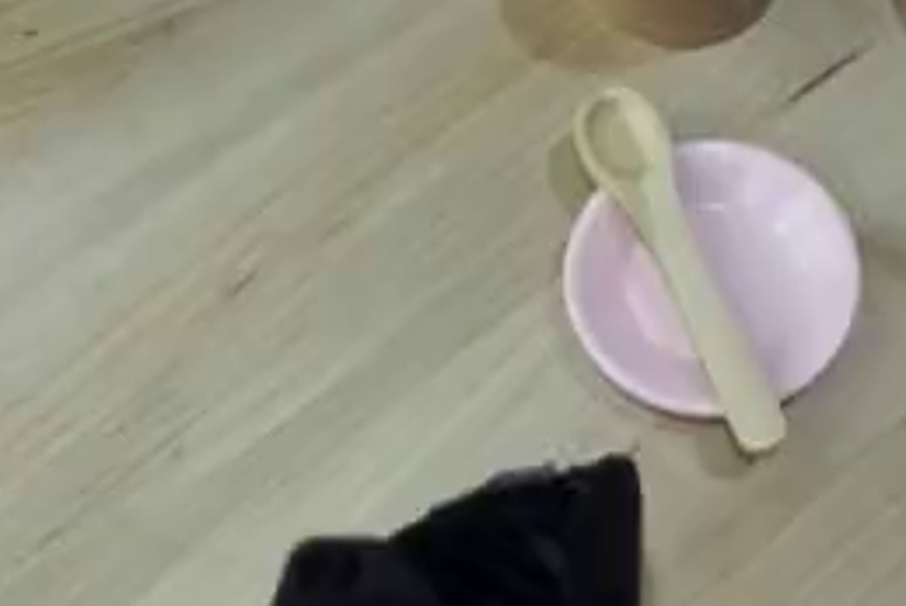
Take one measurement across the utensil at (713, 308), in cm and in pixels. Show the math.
Actual span ≈ 10.9 cm
Edges: (595, 93), (784, 436)
Span in the image = √((784 - 595)² + (436 - 93)²) = 392 px
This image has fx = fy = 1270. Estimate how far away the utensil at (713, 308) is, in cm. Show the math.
Distance = focal length · actual span / span in the image = 1270 · 10.9 / 392 = 35.3 cm
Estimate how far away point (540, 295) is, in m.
0.351
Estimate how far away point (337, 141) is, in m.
0.367
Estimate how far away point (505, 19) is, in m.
0.378
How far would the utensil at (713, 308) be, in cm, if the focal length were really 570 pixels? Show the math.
Distance = focal length · actual span / span in the image = 570 · 10.9 / 392 = 15.8 cm
